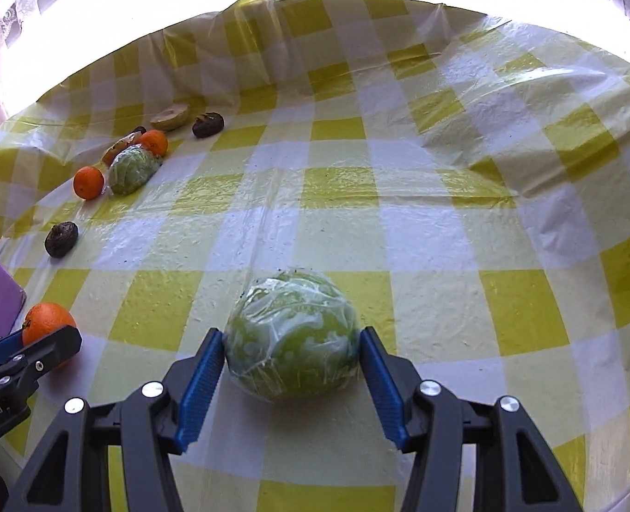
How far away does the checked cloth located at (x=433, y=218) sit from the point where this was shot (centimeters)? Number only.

18.7

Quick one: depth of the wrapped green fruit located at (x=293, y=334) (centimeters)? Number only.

9.5

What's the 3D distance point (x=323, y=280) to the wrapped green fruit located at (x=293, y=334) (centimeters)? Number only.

3.0

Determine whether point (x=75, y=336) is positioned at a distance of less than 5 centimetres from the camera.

no

